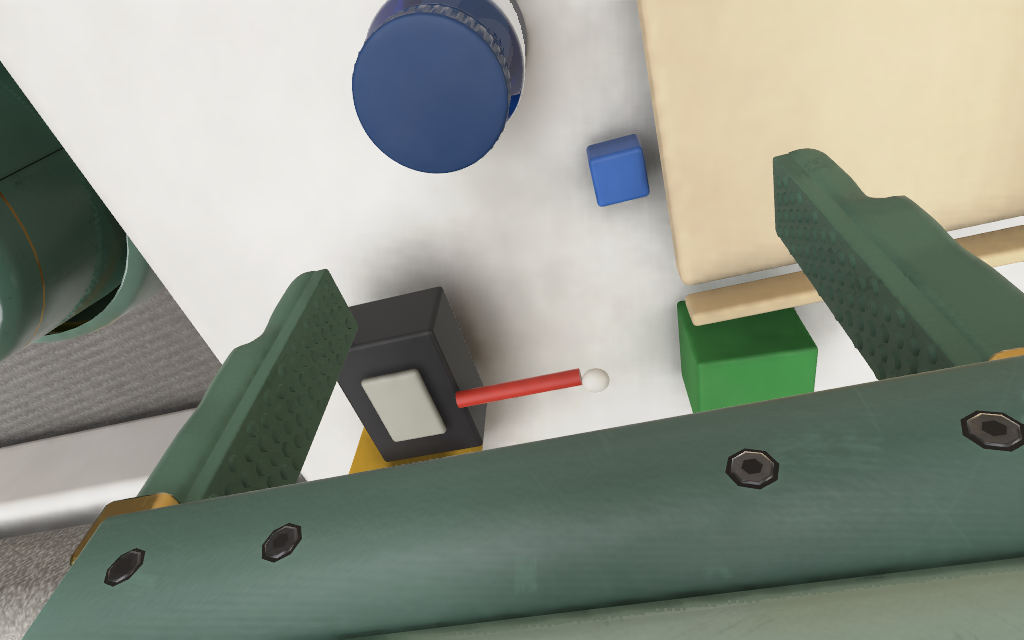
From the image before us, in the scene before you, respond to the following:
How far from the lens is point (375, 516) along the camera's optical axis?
0.216 feet

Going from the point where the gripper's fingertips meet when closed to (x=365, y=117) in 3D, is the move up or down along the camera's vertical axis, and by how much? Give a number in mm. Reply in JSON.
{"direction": "up", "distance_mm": 40}

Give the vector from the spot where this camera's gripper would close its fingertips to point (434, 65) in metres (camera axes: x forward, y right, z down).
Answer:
(0.011, -0.029, -0.051)

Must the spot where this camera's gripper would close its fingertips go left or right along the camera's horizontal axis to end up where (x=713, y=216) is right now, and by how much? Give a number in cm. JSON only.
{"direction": "right", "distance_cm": 6.6}

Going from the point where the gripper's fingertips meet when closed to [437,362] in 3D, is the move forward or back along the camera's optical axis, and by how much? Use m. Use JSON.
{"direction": "forward", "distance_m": 0.099}

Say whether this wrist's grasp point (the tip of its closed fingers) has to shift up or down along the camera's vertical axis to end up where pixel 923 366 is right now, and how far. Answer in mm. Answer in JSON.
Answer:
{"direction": "down", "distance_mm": 24}

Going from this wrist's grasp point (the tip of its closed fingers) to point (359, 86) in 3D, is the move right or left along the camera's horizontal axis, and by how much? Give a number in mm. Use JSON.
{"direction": "left", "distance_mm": 50}

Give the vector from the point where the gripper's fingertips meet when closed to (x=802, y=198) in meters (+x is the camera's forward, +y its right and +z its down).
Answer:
(-0.031, 0.050, -0.007)

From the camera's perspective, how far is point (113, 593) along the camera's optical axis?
0.068 meters

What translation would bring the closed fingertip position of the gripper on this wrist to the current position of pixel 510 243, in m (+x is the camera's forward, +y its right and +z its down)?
(0.133, -0.009, -0.018)

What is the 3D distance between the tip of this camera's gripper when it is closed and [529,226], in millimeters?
130

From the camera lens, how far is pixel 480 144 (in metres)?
0.175

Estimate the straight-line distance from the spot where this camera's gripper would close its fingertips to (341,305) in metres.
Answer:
0.056

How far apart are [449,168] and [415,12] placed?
4.2 centimetres

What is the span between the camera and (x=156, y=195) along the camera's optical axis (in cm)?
27.6

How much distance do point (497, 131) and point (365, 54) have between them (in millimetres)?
41

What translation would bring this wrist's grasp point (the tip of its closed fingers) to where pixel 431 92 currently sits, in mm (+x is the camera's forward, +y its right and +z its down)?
(15, -30, -45)

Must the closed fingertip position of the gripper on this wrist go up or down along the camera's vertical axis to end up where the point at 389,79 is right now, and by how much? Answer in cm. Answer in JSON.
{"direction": "up", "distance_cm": 4.8}

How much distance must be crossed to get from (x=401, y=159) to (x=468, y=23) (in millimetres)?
42

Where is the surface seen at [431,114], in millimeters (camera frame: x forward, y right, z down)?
(170, -23, -58)
